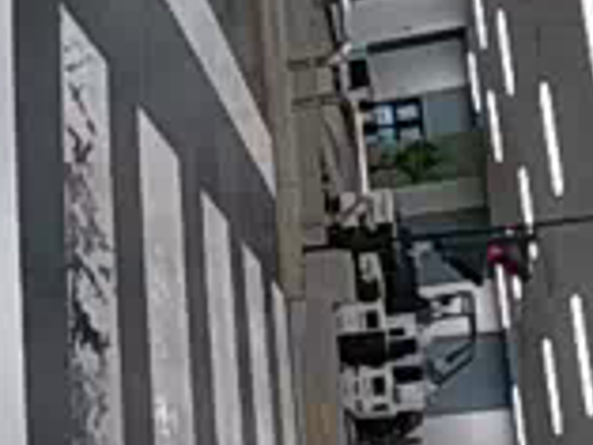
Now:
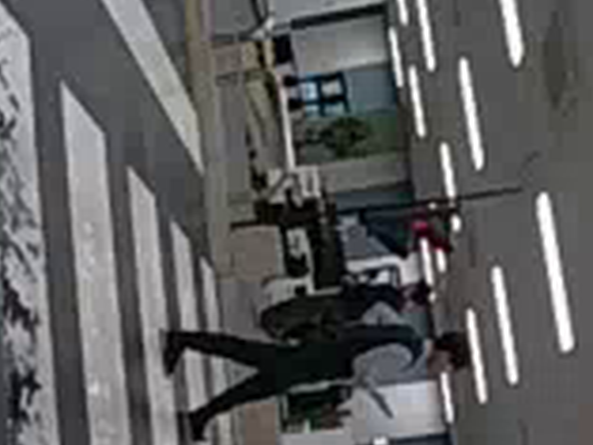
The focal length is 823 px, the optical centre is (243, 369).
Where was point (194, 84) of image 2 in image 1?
[270, 109]
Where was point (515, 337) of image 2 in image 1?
out of view
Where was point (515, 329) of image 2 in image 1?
out of view
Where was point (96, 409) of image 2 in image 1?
[162, 432]
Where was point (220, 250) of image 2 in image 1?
[292, 274]
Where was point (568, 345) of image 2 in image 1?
out of view
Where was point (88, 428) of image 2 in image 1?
out of view
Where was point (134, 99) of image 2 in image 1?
[209, 124]
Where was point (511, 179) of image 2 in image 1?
out of view
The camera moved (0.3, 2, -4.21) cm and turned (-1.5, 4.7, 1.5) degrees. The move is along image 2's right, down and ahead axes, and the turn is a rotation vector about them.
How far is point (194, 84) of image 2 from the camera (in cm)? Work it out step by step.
In image 1: (270, 109)
Lens distortion: small
Corrected for the turn = (270, 109) rotated by (1.5, -4.7, -1.5) degrees = (195, 85)
Disparity in x = 195 - 194 = 1 px, too small to triangulate
Depth by eye ≈ 681.4 cm
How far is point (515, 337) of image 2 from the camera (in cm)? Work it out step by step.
In image 1: out of view, so can't triangulate
Depth by eye ≈ 828.5 cm
